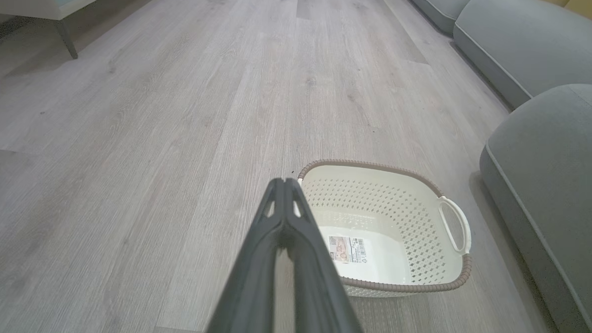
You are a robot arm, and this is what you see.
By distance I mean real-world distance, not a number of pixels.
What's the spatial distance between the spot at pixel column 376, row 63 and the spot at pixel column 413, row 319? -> 1121 mm
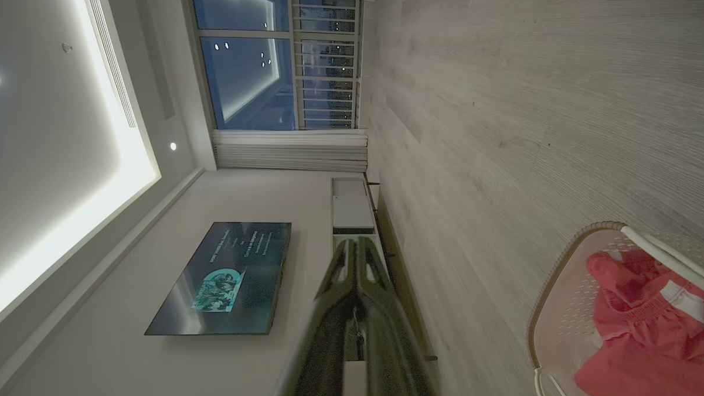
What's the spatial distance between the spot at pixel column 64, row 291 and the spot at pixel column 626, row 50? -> 3280 mm
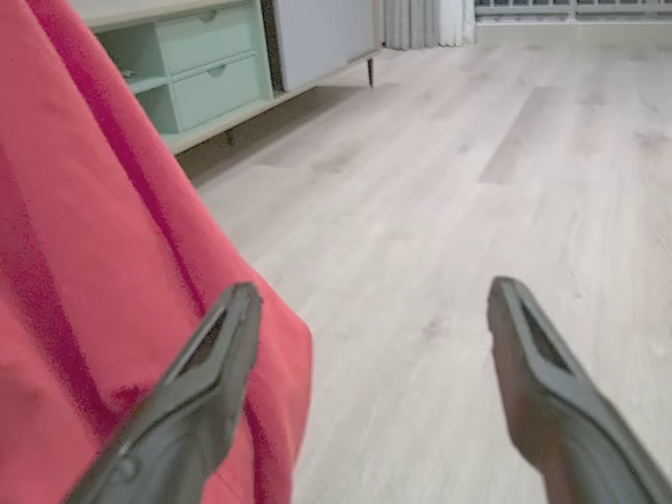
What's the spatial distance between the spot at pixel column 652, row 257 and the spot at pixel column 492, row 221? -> 372 mm
